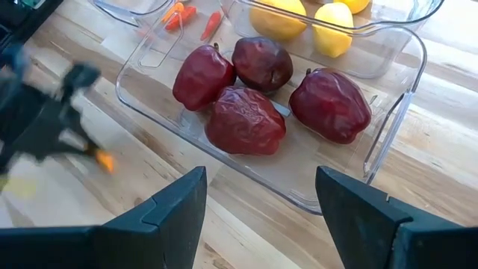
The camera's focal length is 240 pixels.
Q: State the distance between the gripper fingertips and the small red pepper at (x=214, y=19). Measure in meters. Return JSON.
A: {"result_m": 0.349}
